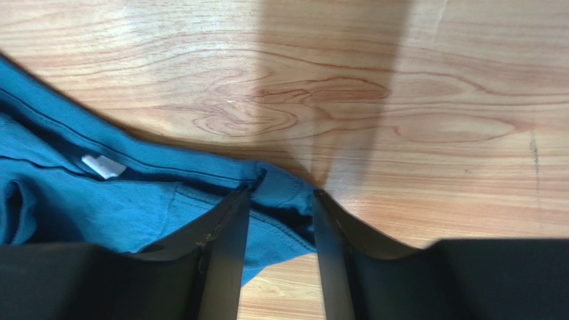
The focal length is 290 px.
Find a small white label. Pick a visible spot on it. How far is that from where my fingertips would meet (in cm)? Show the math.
Where the fingertips would meet: at (279, 192), depth ≈ 14.9 cm
Small white label: at (103, 165), depth ≈ 14.4 cm
Ahead = object depth - fingertip depth = 14.4 - 14.9 = -0.5 cm
Right of the fingertips ≈ -8.9 cm
Down from the fingertips ≈ -1.4 cm
Total distance = sqrt(ahead^2 + right^2 + down^2) = sqrt((-0.5)^2 + (-8.9)^2 + (-1.4)^2) = 9.0 cm
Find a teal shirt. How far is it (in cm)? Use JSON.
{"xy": [100, 206], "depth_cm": 17.0}
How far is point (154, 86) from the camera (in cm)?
11.7
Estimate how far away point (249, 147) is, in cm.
13.5
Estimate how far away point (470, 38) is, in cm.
8.9
